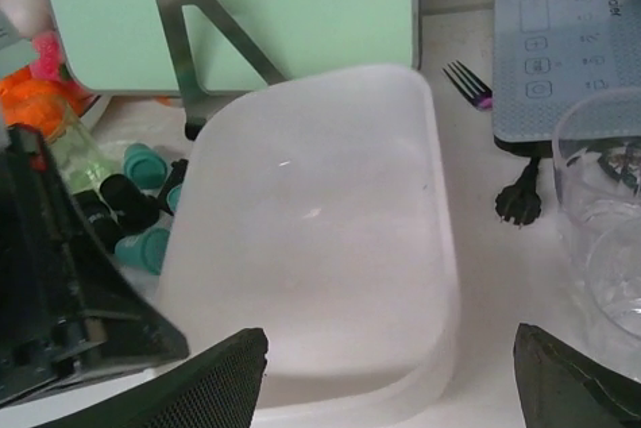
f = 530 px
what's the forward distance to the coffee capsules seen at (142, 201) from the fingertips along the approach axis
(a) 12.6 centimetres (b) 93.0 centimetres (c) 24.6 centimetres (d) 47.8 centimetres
c
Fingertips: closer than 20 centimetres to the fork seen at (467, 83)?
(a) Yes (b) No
b
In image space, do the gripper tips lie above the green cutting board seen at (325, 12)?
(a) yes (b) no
b
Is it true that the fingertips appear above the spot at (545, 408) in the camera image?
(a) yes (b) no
a
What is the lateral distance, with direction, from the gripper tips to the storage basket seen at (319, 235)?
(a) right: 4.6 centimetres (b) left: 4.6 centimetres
b
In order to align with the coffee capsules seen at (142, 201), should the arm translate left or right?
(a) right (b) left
b
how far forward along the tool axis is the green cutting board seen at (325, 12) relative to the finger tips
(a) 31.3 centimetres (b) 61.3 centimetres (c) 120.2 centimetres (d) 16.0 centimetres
a
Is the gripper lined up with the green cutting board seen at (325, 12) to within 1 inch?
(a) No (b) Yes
a
